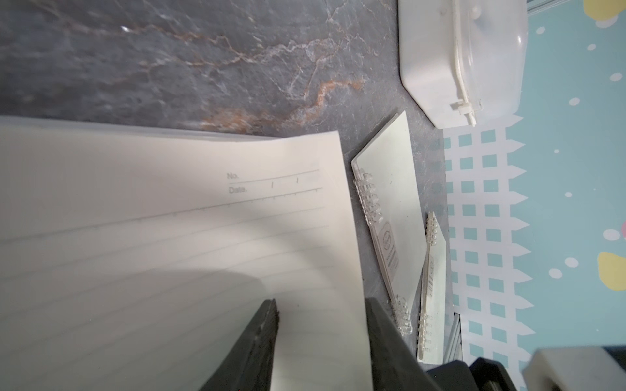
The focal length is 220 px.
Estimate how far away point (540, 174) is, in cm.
50.4
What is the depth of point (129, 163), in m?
0.074
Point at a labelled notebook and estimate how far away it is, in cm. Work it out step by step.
Location: (383, 167)
Edges: (377, 133), (412, 332)
Apparent span = sqrt((412 - 377)^2 + (332 - 133)^2) = 202 px
Physical span: about 21.6 cm
Depth = focal length * physical span / apparent span = 220 * 21.6 / 202 = 23.5 cm
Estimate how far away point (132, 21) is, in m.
0.077
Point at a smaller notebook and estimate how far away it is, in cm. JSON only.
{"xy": [431, 323], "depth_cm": 33.6}
